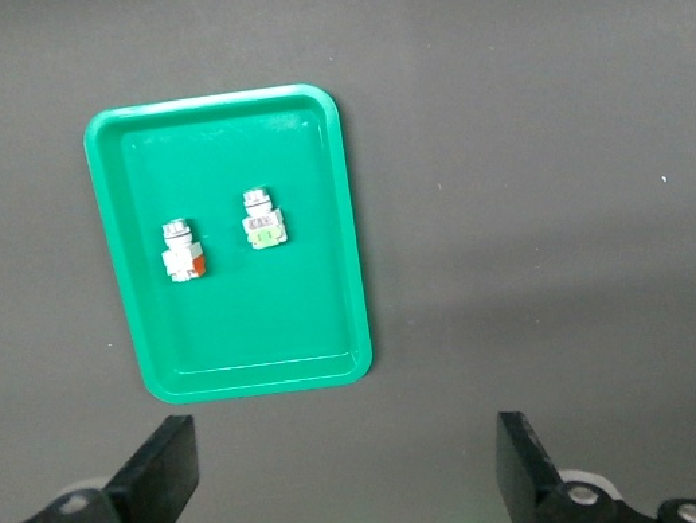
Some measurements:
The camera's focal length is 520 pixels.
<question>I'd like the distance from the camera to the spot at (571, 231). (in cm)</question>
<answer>57 cm</answer>
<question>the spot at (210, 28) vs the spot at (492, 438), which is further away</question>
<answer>the spot at (492, 438)</answer>
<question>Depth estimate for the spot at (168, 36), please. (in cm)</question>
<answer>54 cm</answer>
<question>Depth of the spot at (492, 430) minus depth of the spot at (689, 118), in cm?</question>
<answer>10 cm</answer>
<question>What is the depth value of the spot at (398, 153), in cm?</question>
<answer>56 cm</answer>
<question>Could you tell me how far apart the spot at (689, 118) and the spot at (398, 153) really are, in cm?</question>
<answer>32 cm</answer>
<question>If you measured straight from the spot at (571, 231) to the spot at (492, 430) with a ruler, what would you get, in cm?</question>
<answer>26 cm</answer>
